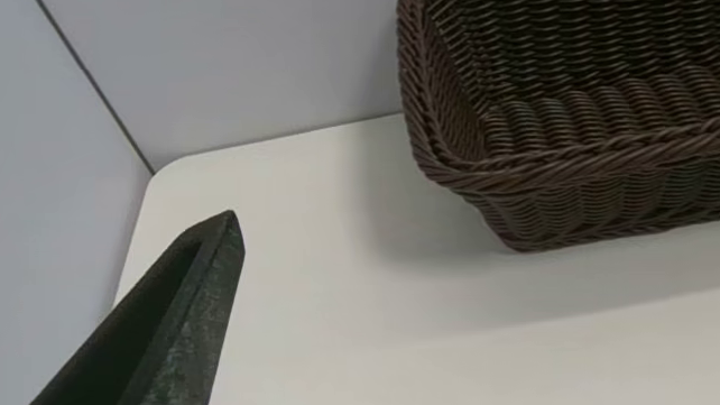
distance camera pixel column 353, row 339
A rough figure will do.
about 42 cm
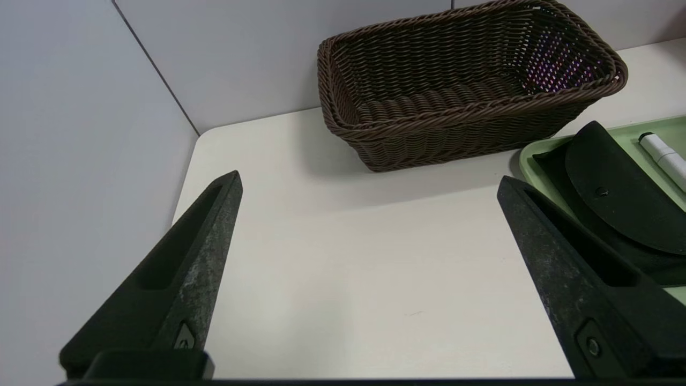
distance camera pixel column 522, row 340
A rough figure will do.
about 29 cm
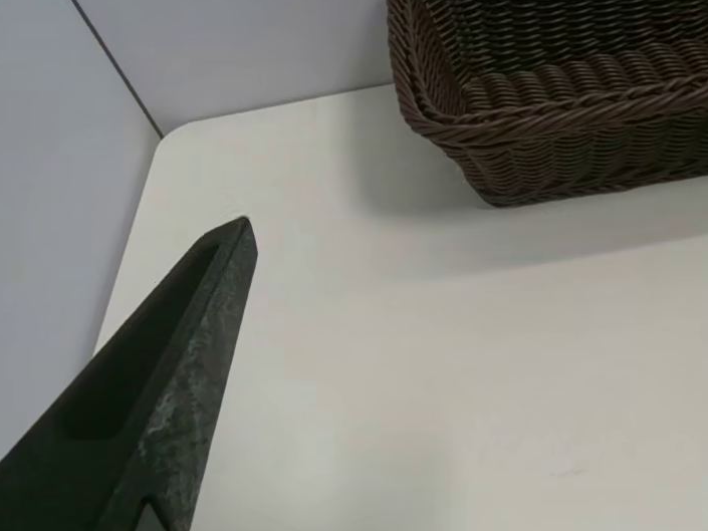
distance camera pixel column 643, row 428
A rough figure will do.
about 31 cm
